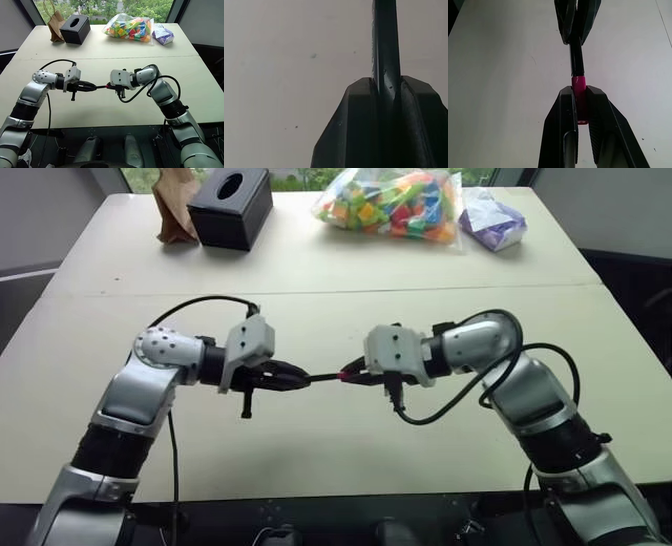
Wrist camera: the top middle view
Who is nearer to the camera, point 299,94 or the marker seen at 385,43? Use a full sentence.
The nearer to the camera, of point 299,94 and the marker seen at 385,43, is the marker seen at 385,43.
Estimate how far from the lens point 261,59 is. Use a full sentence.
From where the picture was taken, point 261,59 is about 0.198 metres away.
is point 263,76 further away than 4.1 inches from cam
Yes
